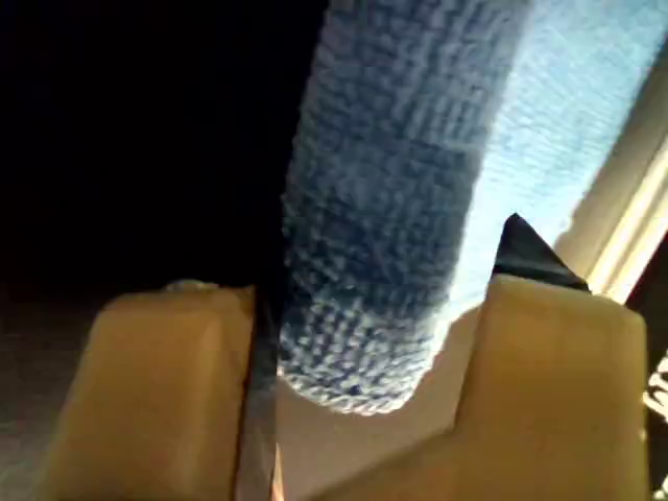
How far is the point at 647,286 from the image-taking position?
39.9 centimetres

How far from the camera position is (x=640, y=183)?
30.6 centimetres

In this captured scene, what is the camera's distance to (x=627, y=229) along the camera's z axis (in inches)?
12.59

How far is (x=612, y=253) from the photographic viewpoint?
12.78 inches

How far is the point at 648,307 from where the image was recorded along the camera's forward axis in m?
0.402

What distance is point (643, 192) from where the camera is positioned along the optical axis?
0.310m
